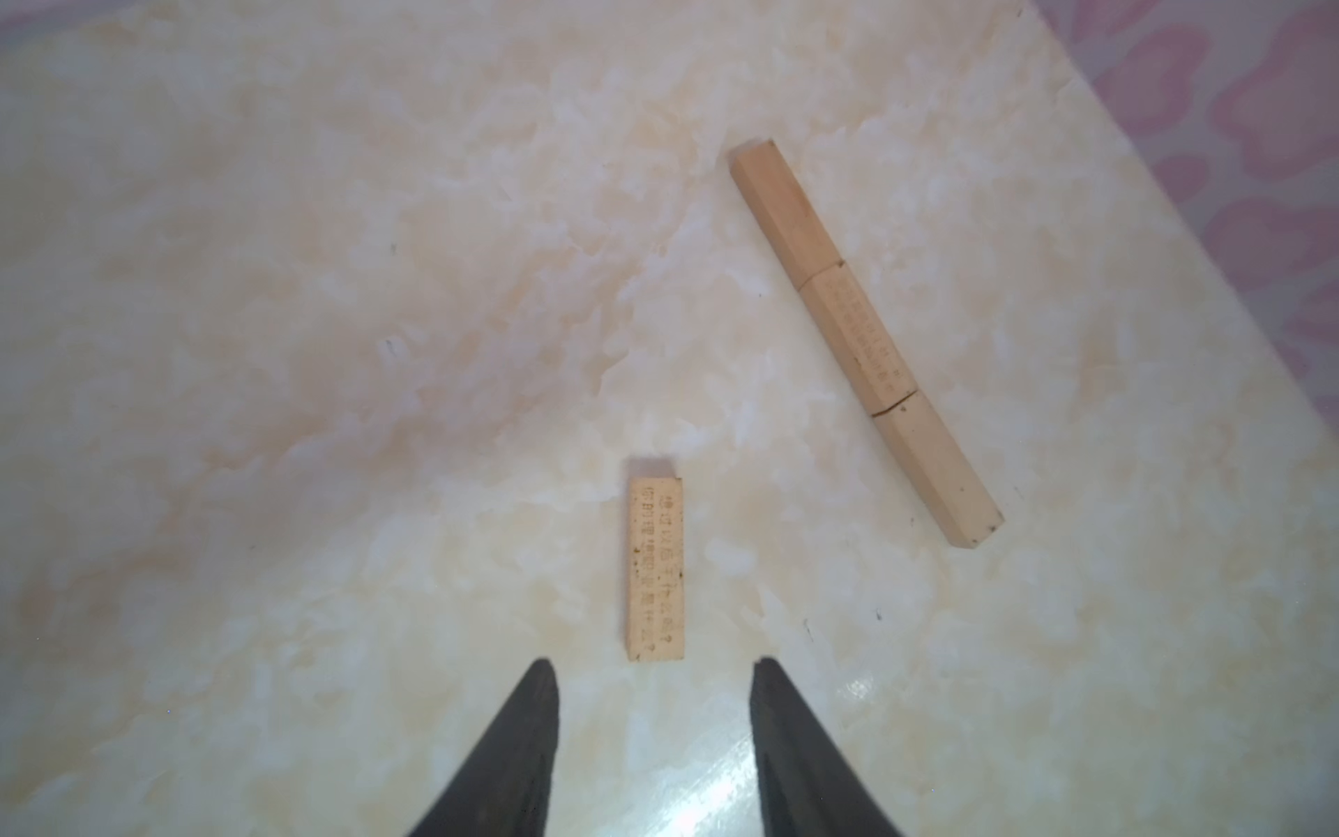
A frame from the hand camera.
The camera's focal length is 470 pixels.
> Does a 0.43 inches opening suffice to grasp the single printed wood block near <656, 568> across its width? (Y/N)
N
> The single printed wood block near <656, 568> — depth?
Roughly 21.3 centimeters from the viewpoint.
